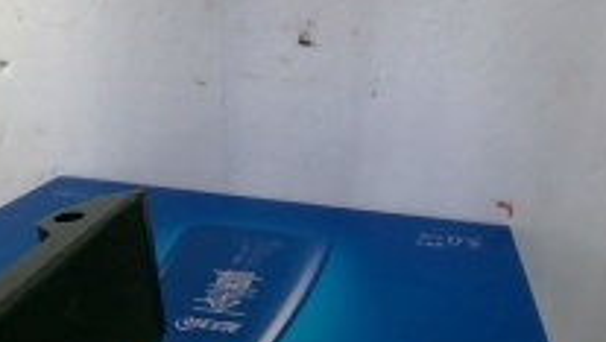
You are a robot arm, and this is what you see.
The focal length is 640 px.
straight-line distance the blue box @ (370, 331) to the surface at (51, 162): 21.5 centimetres
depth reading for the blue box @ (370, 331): 22.7 centimetres
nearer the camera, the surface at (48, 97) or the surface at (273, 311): the surface at (273, 311)
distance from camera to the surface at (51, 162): 36.2 centimetres
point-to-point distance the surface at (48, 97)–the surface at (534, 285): 27.7 centimetres
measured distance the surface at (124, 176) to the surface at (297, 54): 11.5 centimetres
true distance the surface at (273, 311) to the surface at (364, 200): 11.7 centimetres
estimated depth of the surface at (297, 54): 32.3 centimetres
